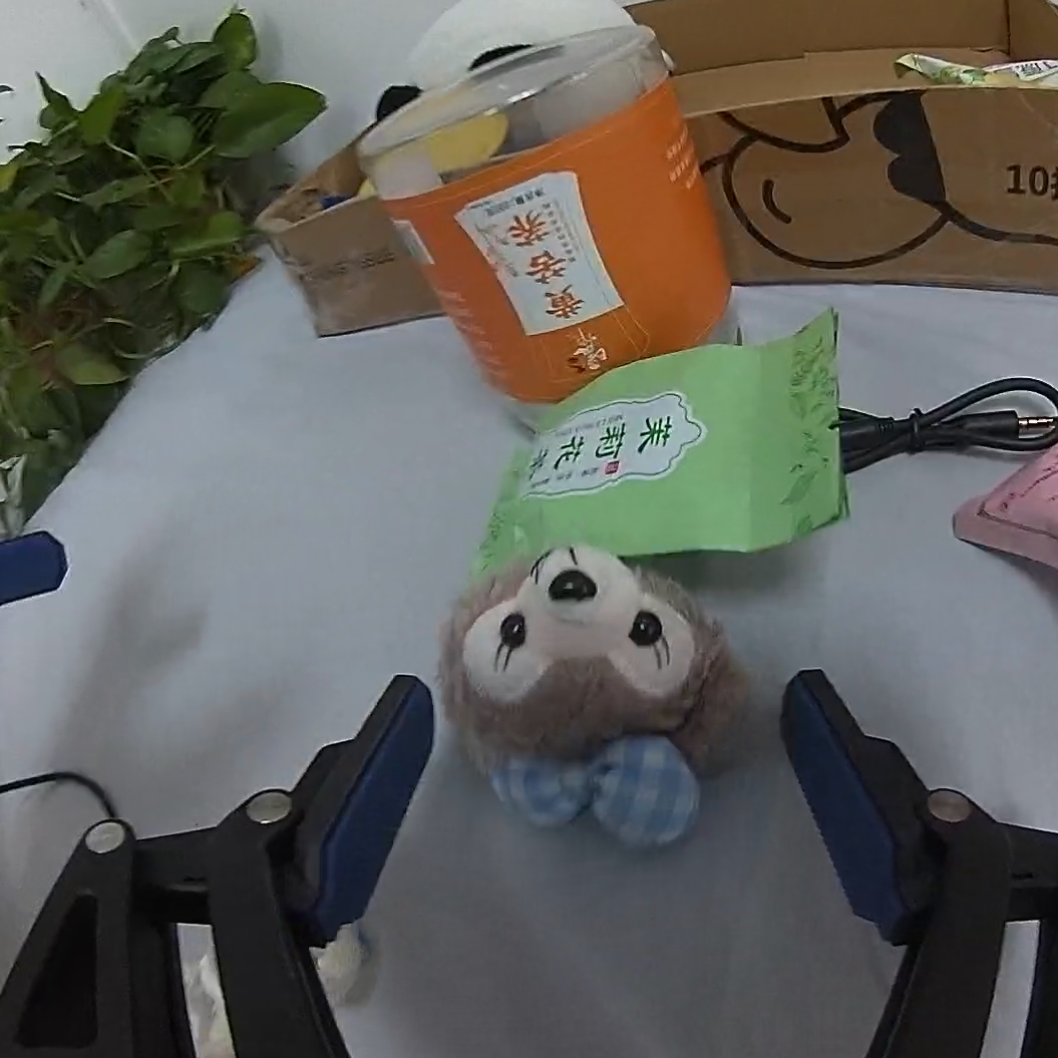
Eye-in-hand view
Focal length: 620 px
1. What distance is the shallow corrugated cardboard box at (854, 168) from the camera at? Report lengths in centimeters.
15.6 cm.
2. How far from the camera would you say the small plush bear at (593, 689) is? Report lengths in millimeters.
104 mm.
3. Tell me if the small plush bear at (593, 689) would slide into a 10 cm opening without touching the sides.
Yes.
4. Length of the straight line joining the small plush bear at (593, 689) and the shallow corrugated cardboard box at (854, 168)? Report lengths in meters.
0.166 m.
